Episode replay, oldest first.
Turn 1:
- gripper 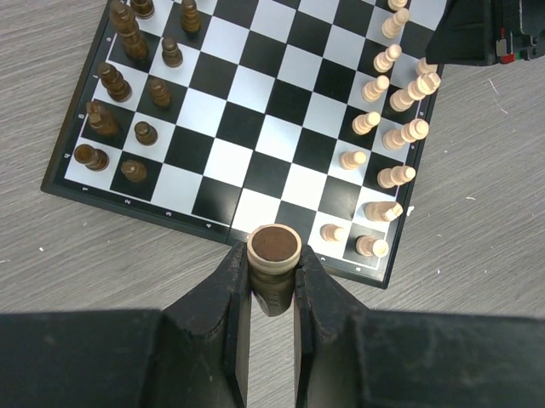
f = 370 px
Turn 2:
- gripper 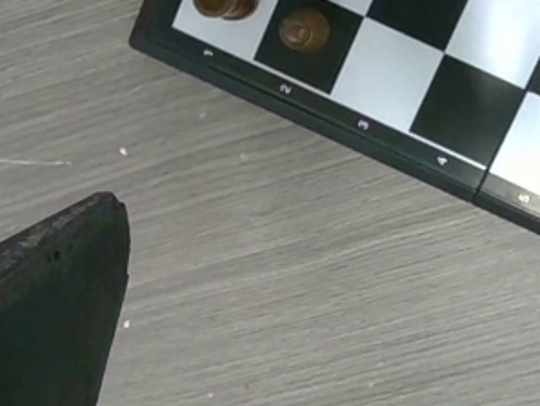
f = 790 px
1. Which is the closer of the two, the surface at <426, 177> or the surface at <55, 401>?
The surface at <55, 401> is nearer the lens.
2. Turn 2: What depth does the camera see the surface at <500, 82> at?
Estimated at 272 mm.
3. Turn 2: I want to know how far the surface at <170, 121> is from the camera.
It's roughly 319 mm from the lens.
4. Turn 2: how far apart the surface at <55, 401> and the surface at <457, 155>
Best guess: 192 mm.
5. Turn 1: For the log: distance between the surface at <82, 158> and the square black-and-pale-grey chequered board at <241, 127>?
Roughly 118 mm in a straight line.
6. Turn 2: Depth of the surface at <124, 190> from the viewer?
Depth: 330 mm.
